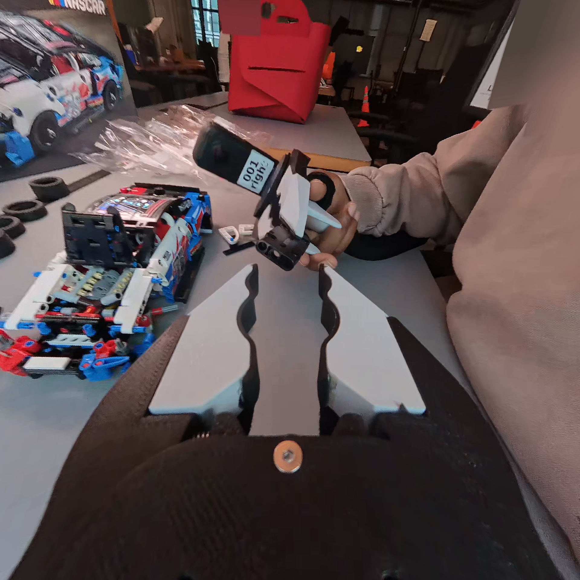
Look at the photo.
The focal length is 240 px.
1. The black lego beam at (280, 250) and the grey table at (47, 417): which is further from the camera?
My answer is the grey table.
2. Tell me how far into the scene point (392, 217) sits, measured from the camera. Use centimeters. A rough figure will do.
34cm or so.
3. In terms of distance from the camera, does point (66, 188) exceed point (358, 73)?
No.
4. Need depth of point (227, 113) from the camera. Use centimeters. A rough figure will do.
94cm, roughly.
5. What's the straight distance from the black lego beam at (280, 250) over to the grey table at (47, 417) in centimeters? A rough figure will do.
20cm or so.
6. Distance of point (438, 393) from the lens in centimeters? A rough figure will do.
Roughly 7cm from the viewpoint.
